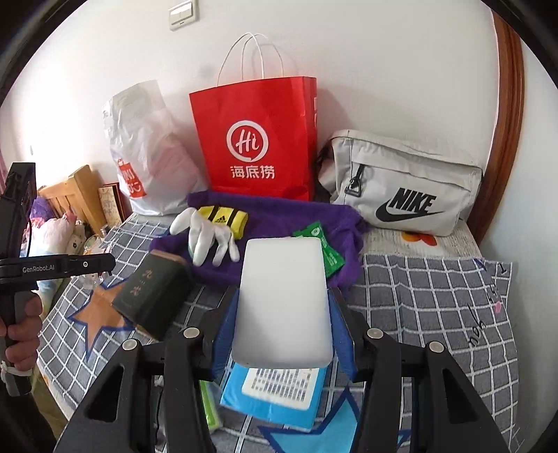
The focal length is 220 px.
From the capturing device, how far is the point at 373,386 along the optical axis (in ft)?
0.164

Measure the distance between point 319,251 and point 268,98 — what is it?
310mm

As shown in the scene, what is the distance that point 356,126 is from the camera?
41.8cm

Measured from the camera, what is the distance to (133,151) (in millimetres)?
337

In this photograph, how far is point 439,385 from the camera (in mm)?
43

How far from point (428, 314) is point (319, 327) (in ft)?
0.857

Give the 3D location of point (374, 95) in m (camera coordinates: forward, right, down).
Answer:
(0.361, 0.196, -0.307)

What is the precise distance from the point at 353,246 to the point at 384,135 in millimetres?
289

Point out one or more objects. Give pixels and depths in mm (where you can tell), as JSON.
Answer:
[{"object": "dark green box", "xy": [150, 296], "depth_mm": 238}, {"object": "purple cloth", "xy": [279, 212], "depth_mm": 433}, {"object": "blue tissue pack", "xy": [275, 393], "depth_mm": 157}, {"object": "red paper bag", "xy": [258, 139], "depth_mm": 366}, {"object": "yellow band", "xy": [223, 219]}, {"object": "grey Nike pouch", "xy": [404, 184], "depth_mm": 335}]

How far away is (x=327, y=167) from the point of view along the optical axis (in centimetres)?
41.5

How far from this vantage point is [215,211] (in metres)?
0.428

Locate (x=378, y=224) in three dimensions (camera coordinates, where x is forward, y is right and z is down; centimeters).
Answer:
(39.6, 18.7, -2.5)

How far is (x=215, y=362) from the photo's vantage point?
65mm

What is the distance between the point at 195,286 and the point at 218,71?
0.477 m

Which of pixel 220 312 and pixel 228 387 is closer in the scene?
pixel 220 312

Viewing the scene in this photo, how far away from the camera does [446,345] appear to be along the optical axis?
0.674ft

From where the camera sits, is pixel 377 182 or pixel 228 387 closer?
pixel 228 387

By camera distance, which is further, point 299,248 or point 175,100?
point 175,100
